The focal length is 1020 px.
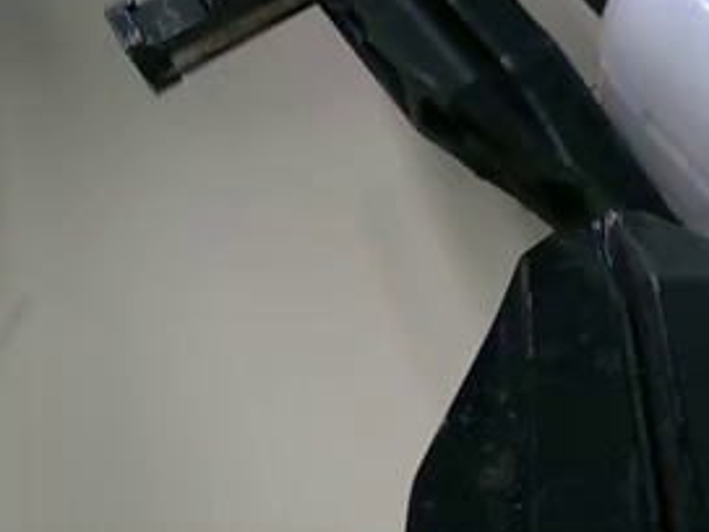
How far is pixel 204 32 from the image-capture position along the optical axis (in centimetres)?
15.7

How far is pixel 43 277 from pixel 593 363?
0.218 metres

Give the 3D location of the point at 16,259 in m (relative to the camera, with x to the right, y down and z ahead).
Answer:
(-0.083, -0.003, 0.272)

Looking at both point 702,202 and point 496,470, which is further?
point 702,202

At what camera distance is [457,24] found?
12.3 cm

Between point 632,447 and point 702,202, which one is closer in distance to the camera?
point 632,447

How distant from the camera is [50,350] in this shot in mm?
258

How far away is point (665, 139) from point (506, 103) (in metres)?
0.019

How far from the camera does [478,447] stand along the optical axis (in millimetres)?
67

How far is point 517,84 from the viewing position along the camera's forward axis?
0.375ft

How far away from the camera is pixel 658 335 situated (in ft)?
0.228

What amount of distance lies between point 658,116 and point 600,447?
56mm

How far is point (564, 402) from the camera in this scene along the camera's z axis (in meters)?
0.067

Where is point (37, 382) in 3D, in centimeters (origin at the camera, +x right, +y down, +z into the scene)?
(-7.2, 2.6, 25.5)

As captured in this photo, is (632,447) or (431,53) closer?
(632,447)

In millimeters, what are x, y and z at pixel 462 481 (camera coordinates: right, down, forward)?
(7, 13, 65)

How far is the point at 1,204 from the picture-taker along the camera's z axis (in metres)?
0.281

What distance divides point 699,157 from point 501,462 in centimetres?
5.0

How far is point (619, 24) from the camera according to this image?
0.116 meters

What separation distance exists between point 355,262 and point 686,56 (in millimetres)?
148
